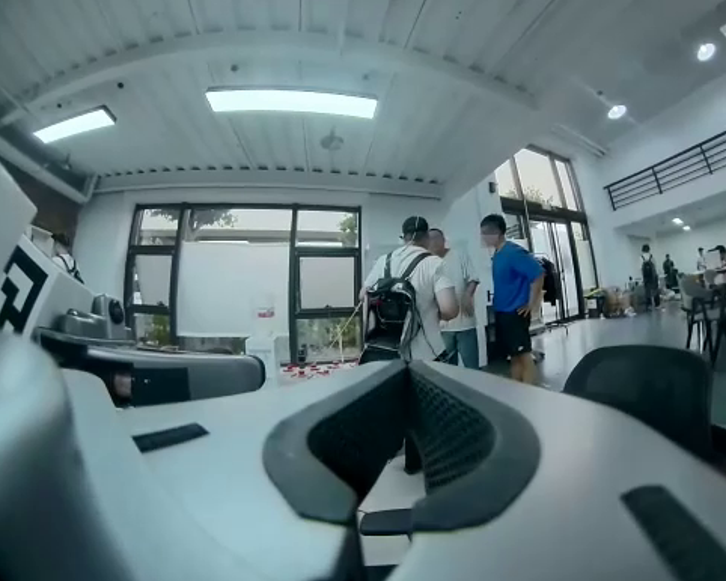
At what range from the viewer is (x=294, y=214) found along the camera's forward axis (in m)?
3.369

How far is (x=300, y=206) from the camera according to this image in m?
3.388

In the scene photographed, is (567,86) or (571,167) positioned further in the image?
(571,167)

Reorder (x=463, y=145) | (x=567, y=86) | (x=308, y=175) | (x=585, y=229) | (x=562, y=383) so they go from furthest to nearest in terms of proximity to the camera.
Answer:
(x=585, y=229)
(x=308, y=175)
(x=463, y=145)
(x=562, y=383)
(x=567, y=86)

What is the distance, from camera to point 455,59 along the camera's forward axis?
3.624ft

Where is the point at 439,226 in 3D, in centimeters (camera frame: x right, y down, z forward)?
(120.1, -100.9, 336.8)

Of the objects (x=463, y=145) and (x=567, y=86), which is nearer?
(x=567, y=86)

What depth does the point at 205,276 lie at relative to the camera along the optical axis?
3256mm

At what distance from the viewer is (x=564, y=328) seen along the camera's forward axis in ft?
11.660

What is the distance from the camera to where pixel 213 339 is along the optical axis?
3304 mm

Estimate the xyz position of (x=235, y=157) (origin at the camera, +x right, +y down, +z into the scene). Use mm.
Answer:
(-1749, -1672, 2566)

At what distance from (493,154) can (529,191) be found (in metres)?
3.093

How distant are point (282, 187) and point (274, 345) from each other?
2156 millimetres

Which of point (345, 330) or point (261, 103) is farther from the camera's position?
point (345, 330)

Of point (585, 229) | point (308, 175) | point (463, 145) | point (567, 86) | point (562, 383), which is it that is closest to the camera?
point (567, 86)

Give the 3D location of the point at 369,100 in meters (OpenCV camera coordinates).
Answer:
(0.000, -1.322, 1.267)

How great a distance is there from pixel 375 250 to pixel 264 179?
6.305ft

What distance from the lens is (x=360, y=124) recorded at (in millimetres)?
2000

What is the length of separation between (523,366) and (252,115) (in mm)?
3467

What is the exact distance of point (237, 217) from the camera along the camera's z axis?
10.833ft

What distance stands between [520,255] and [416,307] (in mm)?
969

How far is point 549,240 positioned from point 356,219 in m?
4.357

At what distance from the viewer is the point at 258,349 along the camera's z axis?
2.593 meters
